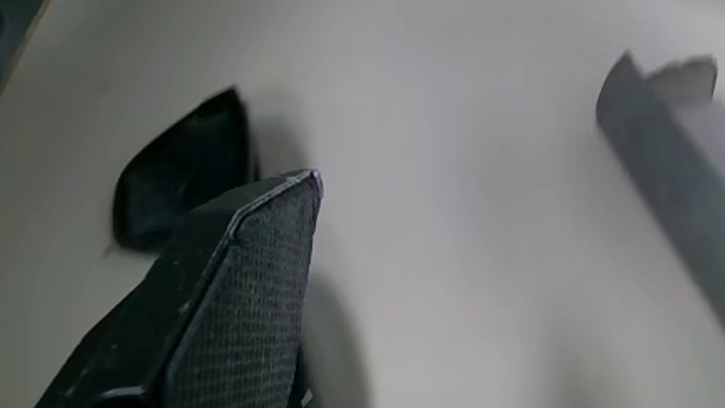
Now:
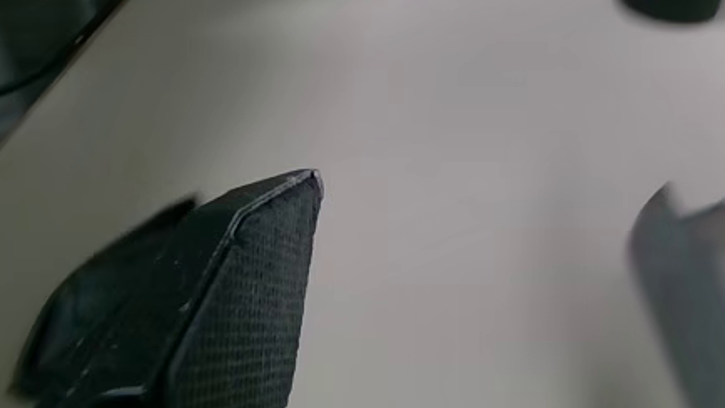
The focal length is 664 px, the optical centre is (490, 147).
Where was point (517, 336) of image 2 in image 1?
[519, 185]
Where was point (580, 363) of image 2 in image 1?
[572, 200]
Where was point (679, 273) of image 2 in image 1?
[643, 125]
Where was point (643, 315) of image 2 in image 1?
[615, 163]
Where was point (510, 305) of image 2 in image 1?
[508, 163]
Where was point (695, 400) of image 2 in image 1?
[664, 217]
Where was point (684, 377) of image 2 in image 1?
[653, 202]
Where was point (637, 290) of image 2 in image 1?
[607, 145]
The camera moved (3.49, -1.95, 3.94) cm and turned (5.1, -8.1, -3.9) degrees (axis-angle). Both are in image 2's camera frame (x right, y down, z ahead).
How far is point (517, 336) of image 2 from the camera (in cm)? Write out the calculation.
Same point in image 1: (519, 185)
Lens distortion: small
With the camera's turn undone = (519, 185) rotated by (-5.1, 8.1, 3.9) degrees = (610, 251)
Parallax in x = 610 − 517 = 93 px
Pixels from centre = 610 − 490 = 120 px
Depth = (focal length × move right − pixels from centre × move ahead) / parallax = (664 × 3.49 − 120 × 3.94) / 93 = (2317.36 − 472.8) / 93 = 1844.56 / 93 = 19.8 cm
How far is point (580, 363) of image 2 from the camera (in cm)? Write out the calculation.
Same point in image 1: (572, 200)
Lens distortion: small
With the camera's turn undone = (572, 200) rotated by (-5.1, 8.1, 3.9) degrees = (665, 271)
Parallax in y = 271 − 363 = -92 px
Pixels from centre = 271 − 147 = 124 px
Depth = (focal length × move down − pixels from centre × move ahead) / parallax = (664 × (-1.95) − 124 × 3.94) / (-92) = (-1294.8 − 488.56) / (-92) = -1783.36 / (-92) = 19.4 cm
